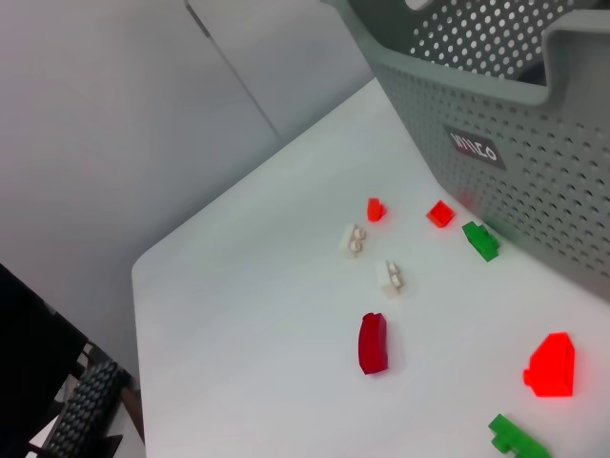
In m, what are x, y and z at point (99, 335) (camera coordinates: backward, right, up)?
(-0.869, -0.315, -0.156)

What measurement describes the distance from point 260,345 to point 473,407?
0.21 meters

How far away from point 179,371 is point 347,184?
0.25 m

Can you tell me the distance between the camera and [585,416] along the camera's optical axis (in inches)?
11.63

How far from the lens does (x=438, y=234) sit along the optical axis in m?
0.47

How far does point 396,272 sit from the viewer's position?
0.46 metres

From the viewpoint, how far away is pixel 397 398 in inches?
14.59

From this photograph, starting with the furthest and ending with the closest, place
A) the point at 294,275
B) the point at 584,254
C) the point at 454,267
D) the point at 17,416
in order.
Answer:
the point at 17,416 > the point at 294,275 > the point at 454,267 > the point at 584,254

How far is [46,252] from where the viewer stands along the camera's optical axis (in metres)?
0.79

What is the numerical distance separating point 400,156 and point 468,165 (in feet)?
0.73

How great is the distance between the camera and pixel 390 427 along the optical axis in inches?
14.10

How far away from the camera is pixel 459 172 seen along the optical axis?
40.3 centimetres

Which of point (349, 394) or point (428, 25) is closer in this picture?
point (349, 394)

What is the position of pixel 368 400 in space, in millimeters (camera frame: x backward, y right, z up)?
(-383, 38, -112)

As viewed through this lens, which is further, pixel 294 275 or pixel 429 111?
pixel 294 275

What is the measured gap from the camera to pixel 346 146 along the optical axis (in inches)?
26.86

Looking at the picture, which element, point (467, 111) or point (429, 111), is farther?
point (429, 111)

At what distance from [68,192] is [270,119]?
0.28 m

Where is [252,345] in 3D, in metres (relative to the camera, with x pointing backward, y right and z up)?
(-0.501, -0.051, -0.099)

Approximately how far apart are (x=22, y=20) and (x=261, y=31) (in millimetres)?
281

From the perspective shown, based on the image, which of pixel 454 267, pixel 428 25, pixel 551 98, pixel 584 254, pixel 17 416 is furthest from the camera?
pixel 17 416

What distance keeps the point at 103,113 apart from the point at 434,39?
441mm

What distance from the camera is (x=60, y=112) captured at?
718mm
